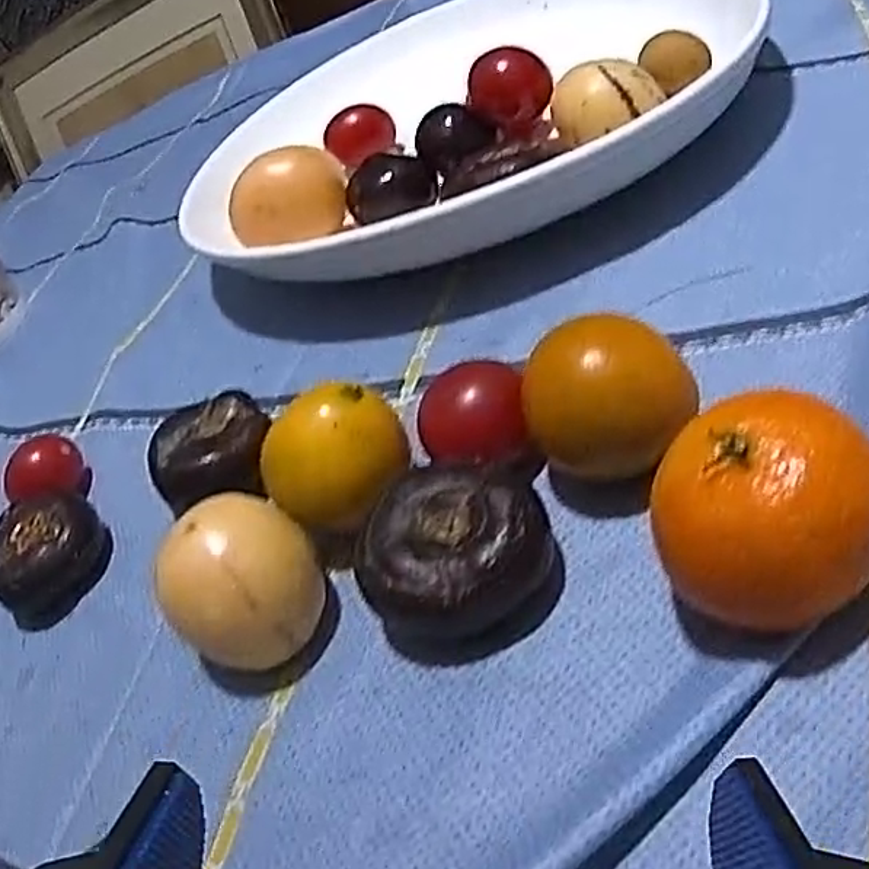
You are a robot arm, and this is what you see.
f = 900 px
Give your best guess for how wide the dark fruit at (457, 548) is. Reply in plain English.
Looks like 4.3 centimeters.
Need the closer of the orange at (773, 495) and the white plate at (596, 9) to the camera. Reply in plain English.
Pretty sure it's the orange.
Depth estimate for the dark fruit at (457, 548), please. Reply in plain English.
Around 18.4 centimeters.
